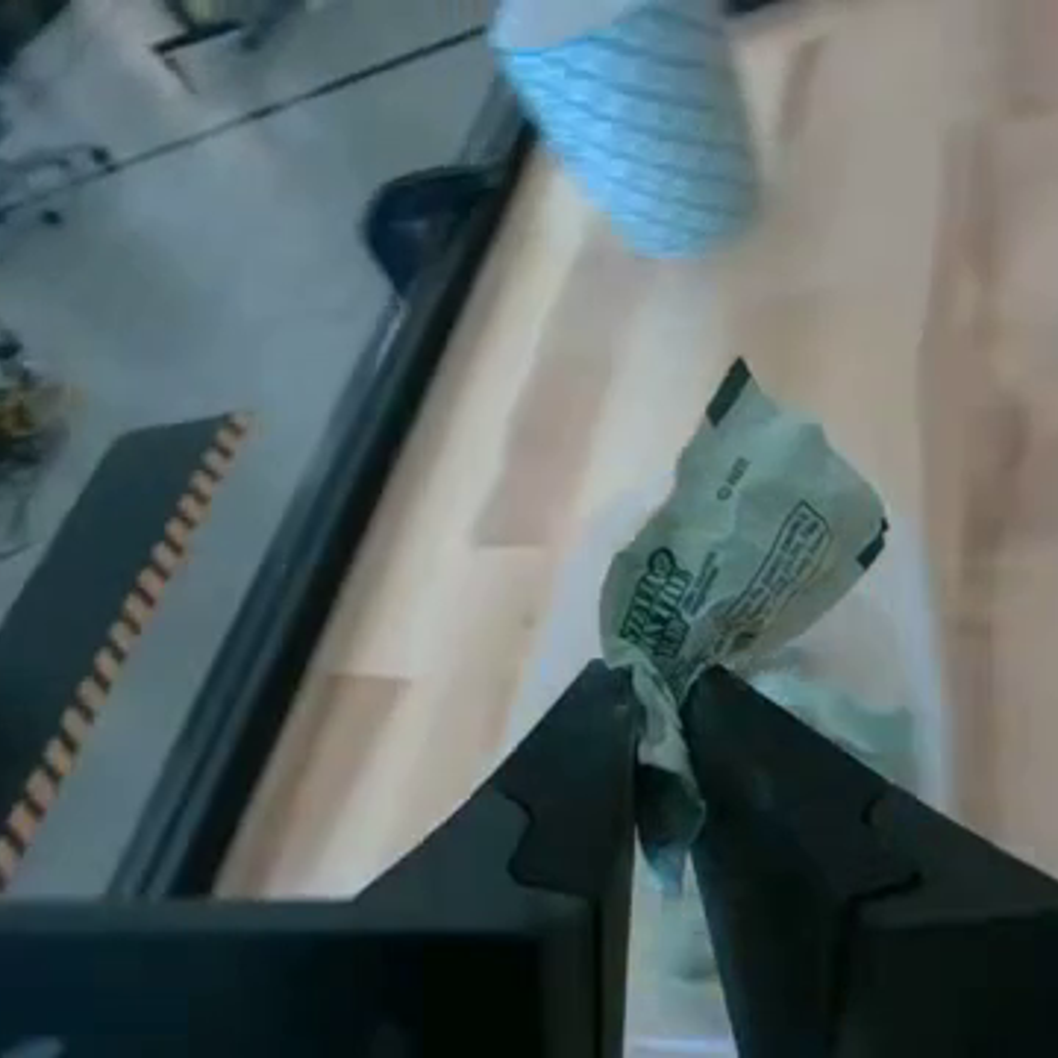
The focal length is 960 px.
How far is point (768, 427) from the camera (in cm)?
12.3
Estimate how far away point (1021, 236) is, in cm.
32.4
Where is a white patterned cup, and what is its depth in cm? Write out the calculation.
Pixel: (627, 83)
Edges: (547, 141), (739, 95)
Size in the image = √((739 − 547)² + (141 − 95)²) = 197 px
Real size ≈ 7.4 cm
Depth = focal length × real size ÷ size in the image = 960 × 7.4 ÷ 197 = 36.1 cm
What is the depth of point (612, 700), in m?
0.093
